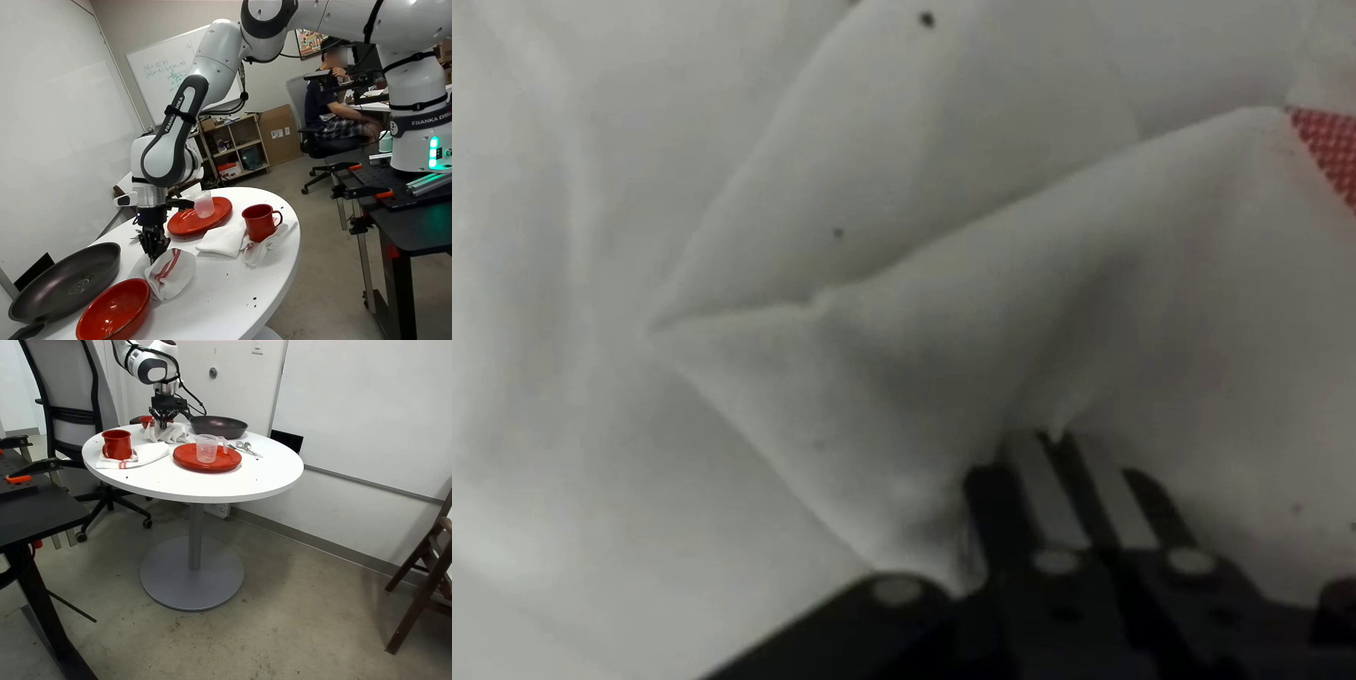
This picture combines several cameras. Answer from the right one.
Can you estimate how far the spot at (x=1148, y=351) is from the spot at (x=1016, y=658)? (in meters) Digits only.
0.078
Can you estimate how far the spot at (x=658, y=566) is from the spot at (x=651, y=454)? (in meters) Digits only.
0.019
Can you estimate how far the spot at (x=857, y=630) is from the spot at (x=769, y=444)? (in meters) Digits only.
0.058
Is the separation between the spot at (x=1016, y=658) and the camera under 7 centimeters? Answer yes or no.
No.
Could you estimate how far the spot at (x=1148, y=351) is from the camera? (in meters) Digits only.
0.175
